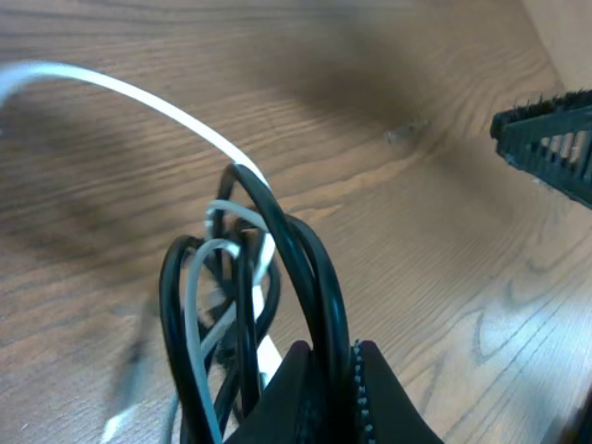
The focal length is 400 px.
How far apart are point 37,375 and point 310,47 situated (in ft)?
1.170

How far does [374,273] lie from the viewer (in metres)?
0.375

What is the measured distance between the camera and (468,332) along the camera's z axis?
0.417 m

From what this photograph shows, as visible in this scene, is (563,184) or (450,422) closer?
(563,184)

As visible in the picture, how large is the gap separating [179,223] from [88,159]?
0.236 feet

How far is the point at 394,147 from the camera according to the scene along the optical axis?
43.6cm

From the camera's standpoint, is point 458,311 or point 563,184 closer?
point 563,184

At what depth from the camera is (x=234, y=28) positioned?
37.2cm

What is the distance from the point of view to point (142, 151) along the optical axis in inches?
11.84

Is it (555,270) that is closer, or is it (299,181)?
(299,181)

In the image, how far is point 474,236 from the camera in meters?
0.466

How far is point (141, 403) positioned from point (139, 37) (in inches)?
10.47

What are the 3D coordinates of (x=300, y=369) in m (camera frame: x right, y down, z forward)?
(0.001, 0.028, 0.077)

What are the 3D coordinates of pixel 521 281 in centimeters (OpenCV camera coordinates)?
(29.2, 7.8, 49.2)

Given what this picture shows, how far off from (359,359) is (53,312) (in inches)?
9.04

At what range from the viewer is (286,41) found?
399mm

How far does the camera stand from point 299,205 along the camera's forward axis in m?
0.354
